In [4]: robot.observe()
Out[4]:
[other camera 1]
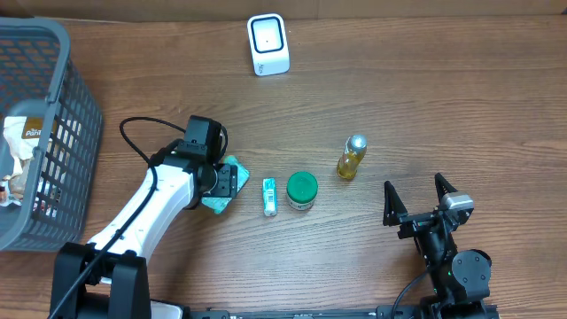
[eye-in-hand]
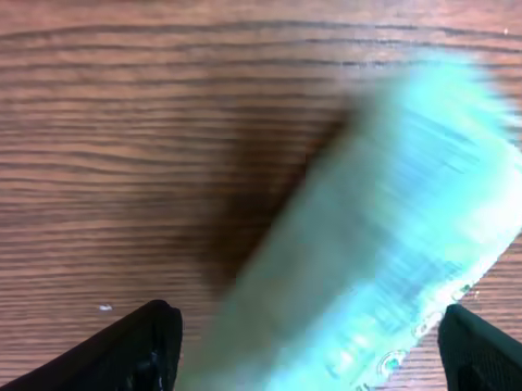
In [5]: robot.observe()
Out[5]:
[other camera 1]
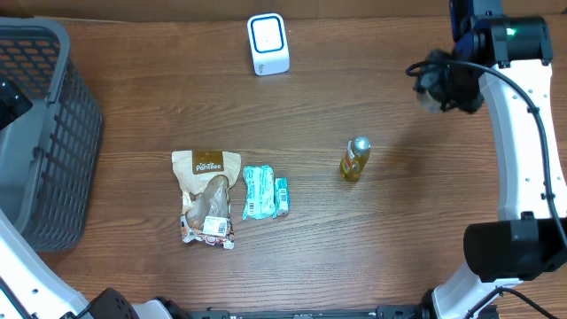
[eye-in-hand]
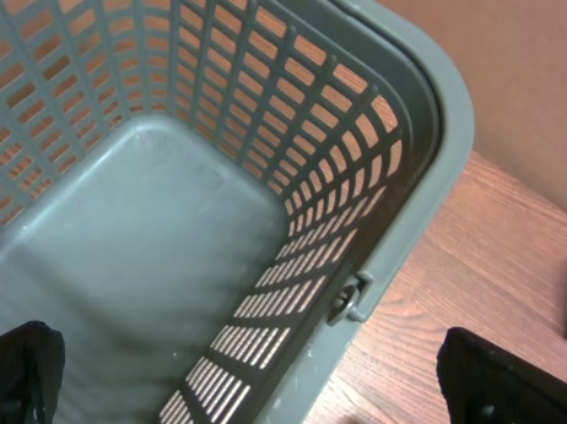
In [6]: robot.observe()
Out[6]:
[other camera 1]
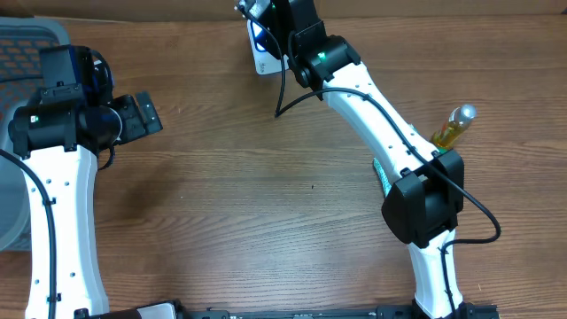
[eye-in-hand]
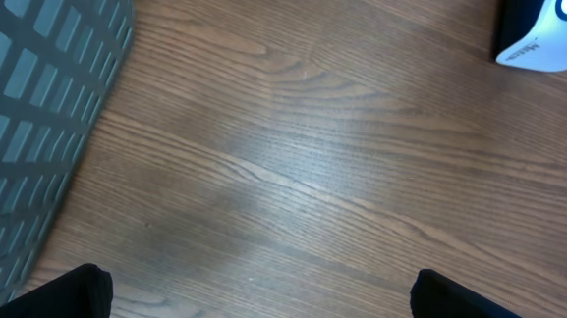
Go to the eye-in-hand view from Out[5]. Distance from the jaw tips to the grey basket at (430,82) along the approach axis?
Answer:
Approximately 16.8 cm.
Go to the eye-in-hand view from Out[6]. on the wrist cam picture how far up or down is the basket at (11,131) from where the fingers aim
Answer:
A correction of 1.5 cm up.
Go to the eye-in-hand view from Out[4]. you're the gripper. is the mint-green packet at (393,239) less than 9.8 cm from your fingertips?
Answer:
yes
